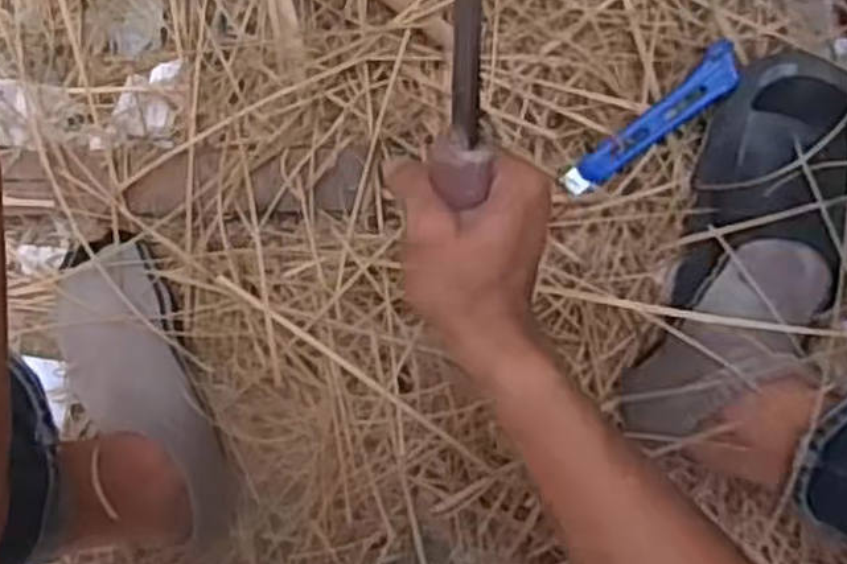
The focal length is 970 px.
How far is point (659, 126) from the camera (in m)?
0.73
